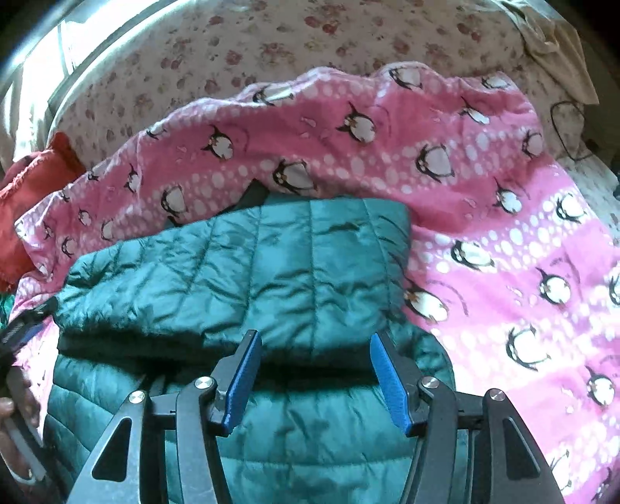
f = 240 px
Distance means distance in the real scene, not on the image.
distance from point x=227, y=358 to point x=480, y=311	21.3 cm
point x=383, y=287 vs point x=227, y=358 depth delta	6.2 cm
real distance point x=383, y=287 to point x=301, y=199	17.1 cm
nearest pick (point x=157, y=380, point x=480, y=311)	point x=157, y=380
nearer item, point x=128, y=279 vs point x=301, y=199	point x=128, y=279
point x=430, y=178 depth estimate	26.1 cm
d(point x=157, y=380, point x=430, y=178)	35.7 cm
